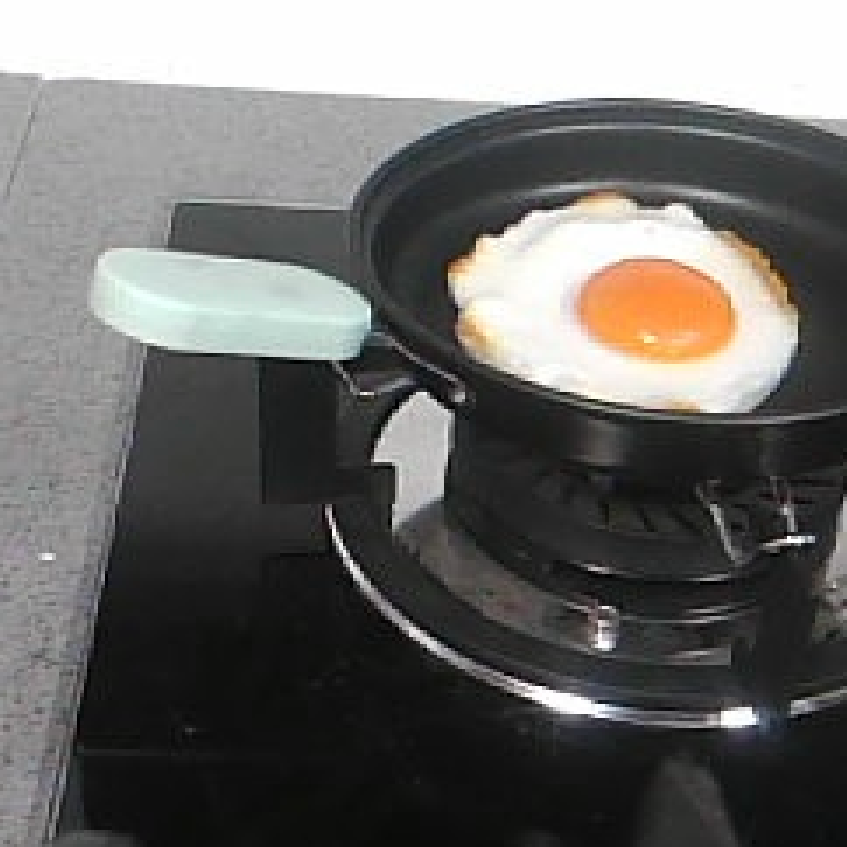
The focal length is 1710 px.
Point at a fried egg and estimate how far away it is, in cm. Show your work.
Position in the image: (617, 302)
Edges: (449, 270), (797, 328)
Size in the image = √((797 - 449)² + (328 - 270)²) = 353 px
Actual size ≈ 9.1 cm
Depth = focal length · actual size / size in the image = 1710 · 9.1 / 353 = 44.1 cm
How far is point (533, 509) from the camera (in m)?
0.437
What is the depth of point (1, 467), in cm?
49.6
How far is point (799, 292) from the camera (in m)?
0.467
